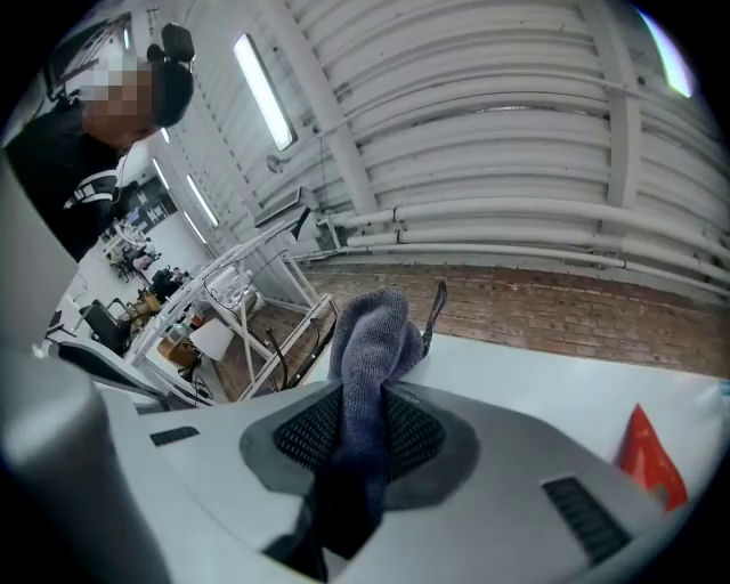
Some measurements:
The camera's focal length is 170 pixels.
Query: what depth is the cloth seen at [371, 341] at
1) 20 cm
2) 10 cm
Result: 2) 10 cm
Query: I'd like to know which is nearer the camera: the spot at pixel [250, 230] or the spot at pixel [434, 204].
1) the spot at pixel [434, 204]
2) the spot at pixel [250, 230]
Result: 1) the spot at pixel [434, 204]
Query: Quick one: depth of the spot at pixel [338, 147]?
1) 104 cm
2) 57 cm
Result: 1) 104 cm
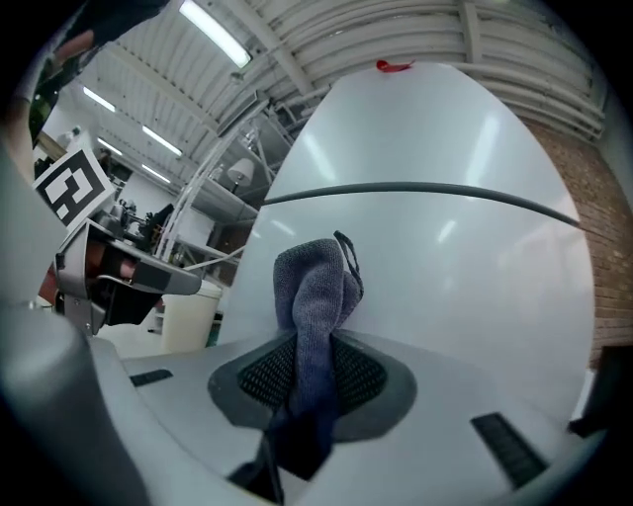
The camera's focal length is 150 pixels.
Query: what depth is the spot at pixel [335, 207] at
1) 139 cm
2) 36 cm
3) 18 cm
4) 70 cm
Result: 3) 18 cm
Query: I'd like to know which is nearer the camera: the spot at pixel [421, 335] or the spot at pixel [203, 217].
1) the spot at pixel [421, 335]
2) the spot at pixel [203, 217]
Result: 1) the spot at pixel [421, 335]
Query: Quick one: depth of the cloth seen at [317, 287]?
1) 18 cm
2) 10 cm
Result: 2) 10 cm
